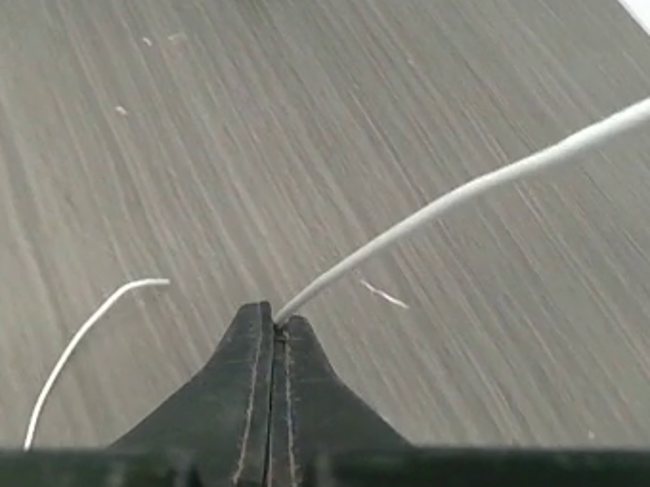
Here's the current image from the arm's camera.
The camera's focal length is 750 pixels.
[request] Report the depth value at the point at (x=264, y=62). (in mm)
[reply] 424 mm
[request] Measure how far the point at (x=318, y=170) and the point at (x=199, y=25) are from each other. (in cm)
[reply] 11.6 cm
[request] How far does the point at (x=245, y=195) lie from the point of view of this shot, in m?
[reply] 0.363 m
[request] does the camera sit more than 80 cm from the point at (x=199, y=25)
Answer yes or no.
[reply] No
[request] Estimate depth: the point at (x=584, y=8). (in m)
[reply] 0.570 m
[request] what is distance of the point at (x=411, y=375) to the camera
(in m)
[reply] 0.335 m
